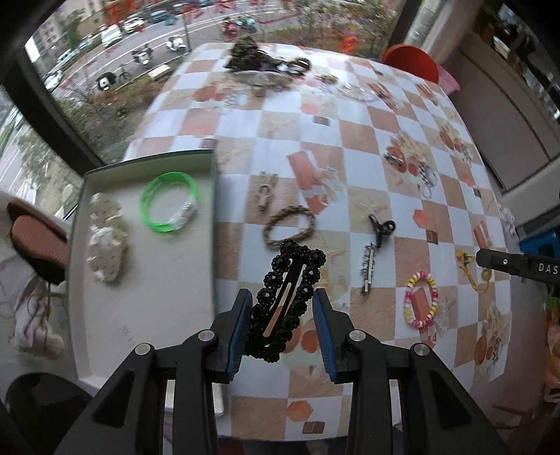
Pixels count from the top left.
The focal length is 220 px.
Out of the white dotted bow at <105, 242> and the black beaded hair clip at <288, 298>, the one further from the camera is the white dotted bow.
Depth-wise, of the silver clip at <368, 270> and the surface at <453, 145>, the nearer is the silver clip at <368, 270>.
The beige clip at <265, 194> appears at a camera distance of 259 millimeters.
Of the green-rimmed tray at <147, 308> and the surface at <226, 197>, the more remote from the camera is the surface at <226, 197>.
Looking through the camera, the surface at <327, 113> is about 314 millimeters away.
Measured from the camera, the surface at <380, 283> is 240 millimeters away.
